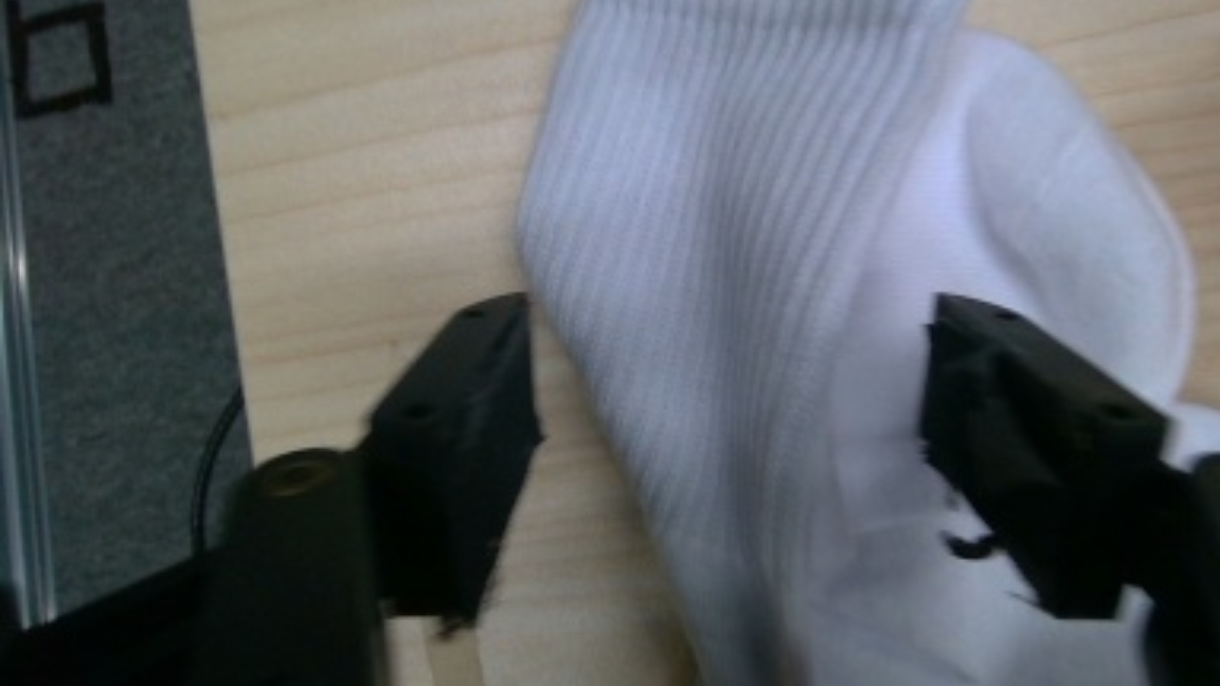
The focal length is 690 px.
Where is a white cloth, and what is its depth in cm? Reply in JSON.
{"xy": [821, 157], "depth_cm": 10.9}
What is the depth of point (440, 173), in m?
0.133
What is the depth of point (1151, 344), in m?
0.118
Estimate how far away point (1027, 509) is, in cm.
7.4
